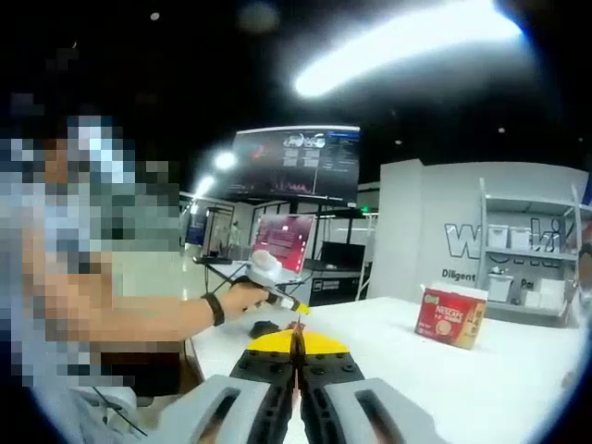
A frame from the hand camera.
Distance from camera to the spot at 268,106 minus distance to the spot at 306,326: what is it?
About 1.46m.
Give me the depth of the spot at 375,200.
Looks like 3.72m.
Distance of the spot at 263,363 from the lens?
Close to 0.07m.
What's the camera's distance to the spot at 449,282?
About 2.04m.
Any idea how far the spot at 263,363 is from the spot at 375,200?
My estimate is 4.07m.
what is distance of the spot at 243,342 to the camera
Looks like 0.41m.
Guess how far the spot at 440,239 is from the lens.
Approximately 2.22m.
